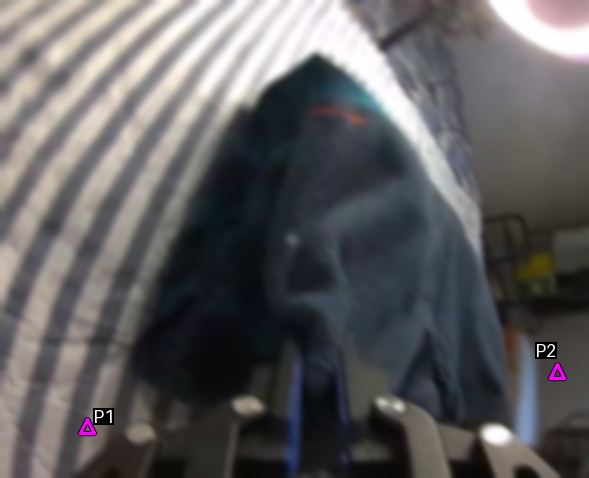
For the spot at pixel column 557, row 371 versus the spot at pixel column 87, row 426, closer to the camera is the spot at pixel column 87, row 426.
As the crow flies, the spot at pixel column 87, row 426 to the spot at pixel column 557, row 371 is 377.7 centimetres.
